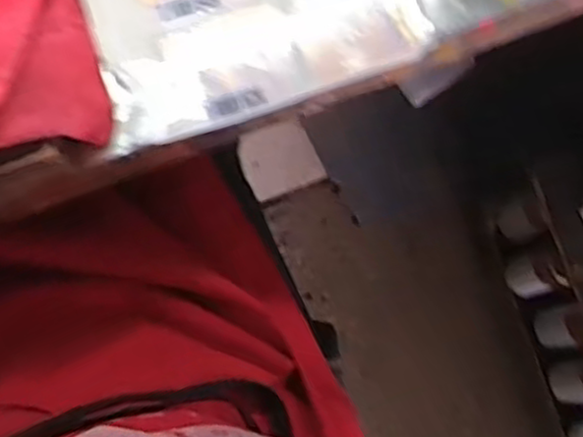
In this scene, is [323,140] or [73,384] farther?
[323,140]

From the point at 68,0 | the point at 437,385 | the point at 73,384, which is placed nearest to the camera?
the point at 68,0

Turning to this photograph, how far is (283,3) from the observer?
0.480m

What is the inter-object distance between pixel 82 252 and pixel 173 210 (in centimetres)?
7.2

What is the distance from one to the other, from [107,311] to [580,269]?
522mm

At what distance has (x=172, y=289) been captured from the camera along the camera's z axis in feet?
1.767

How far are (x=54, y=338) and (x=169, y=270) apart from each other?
0.300ft

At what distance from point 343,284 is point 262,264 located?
523 millimetres

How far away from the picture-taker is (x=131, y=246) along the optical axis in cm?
54.3

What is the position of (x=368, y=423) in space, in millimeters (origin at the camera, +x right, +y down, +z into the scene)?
(108, 289, 1056)

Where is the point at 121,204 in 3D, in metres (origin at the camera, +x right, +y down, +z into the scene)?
(-0.126, -0.010, 0.548)

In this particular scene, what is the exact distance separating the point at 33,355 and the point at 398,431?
66.5cm

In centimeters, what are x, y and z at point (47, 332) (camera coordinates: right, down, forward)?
(-17.0, 7.9, 52.0)

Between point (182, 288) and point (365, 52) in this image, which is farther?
point (182, 288)

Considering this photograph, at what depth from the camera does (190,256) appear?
0.540m

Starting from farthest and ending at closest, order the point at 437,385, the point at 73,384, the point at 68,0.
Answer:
the point at 437,385
the point at 73,384
the point at 68,0

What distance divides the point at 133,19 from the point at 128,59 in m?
0.029

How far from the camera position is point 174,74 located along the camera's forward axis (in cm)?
46.1

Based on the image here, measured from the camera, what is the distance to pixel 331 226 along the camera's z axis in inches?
42.56

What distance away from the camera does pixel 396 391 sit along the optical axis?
1.058m

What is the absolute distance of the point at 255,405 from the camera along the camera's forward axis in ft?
1.582

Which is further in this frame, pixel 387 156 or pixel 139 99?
pixel 387 156

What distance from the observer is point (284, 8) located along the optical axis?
1.572ft
